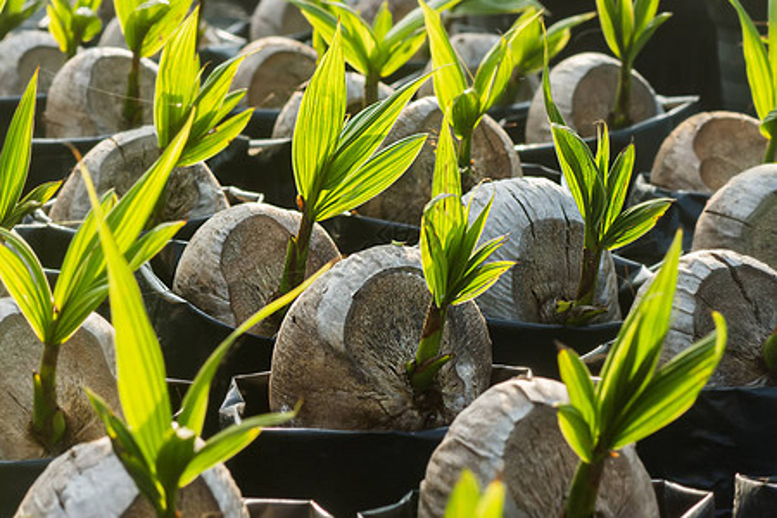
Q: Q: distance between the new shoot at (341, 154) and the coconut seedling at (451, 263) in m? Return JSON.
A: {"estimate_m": 0.22}
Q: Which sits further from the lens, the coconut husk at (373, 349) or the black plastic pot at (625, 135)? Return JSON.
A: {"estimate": "black plastic pot"}
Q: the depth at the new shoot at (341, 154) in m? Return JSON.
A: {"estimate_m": 1.77}
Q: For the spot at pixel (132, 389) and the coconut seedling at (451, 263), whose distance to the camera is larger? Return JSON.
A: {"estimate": "coconut seedling at (451, 263)"}
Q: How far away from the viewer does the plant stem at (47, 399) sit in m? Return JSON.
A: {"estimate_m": 1.55}
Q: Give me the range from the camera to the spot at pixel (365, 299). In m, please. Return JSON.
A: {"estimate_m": 1.67}
